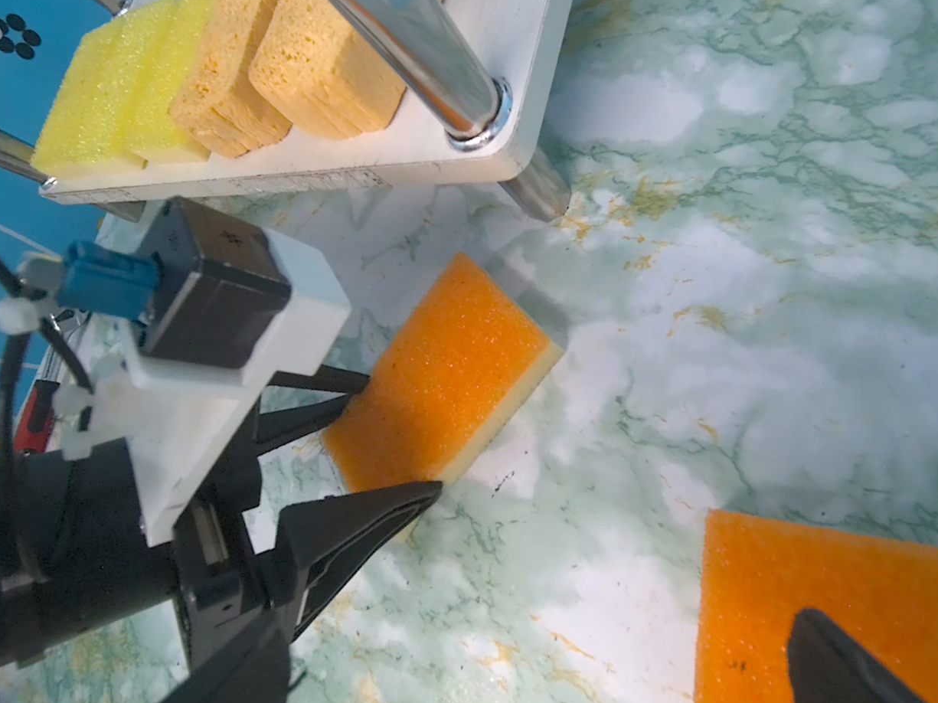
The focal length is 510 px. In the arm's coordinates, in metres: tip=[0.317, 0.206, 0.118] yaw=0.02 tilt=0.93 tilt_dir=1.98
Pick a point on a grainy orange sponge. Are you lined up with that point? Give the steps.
Grainy orange sponge: pixel (890, 589)
Going straight down, the gripper lands at: (666, 595)
Offset right in the image ≈ 0.066 m
Offset up in the image ≈ 0.004 m
Image right, in the arm's axes = (cos(yaw), sin(yaw)) = (cos(0.02), sin(0.02)) = (1.000, 0.020)
Image up, in the arm's axes = (-sin(yaw), cos(yaw)) = (-0.020, 1.000)
Move = offset right × image right + offset up × image up = 0.066 × (1.000, 0.020) + 0.004 × (-0.020, 1.000) = (0.066, 0.005) m
Target = tip + move = (0.317, 0.206) + (0.066, 0.005) = (0.383, 0.211) m
Length of the move = √(0.066² + 0.005²) = 0.066 m
Lined up (within 0.02 m)? 0.066 ≥ 0.02, so no
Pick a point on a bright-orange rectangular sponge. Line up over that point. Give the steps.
Bright-orange rectangular sponge: pixel (467, 359)
Going straight down, the gripper lands at: (666, 595)
Offset right in the image ≈ -0.076 m
Offset up in the image ≈ 0.091 m
Image right, in the arm's axes = (cos(yaw), sin(yaw)) = (cos(0.02), sin(0.02)) = (1.000, 0.020)
Image up, in the arm's axes = (-sin(yaw), cos(yaw)) = (-0.020, 1.000)
Move = offset right × image right + offset up × image up = -0.076 × (1.000, 0.020) + 0.091 × (-0.020, 1.000) = (-0.078, 0.089) m
Target = tip + move = (0.317, 0.206) + (-0.078, 0.089) = (0.239, 0.295) m
Length of the move = √((-0.078)² + 0.089²) = 0.118 m
Lined up already (within 0.02 m)? 0.118 ≥ 0.02, so no
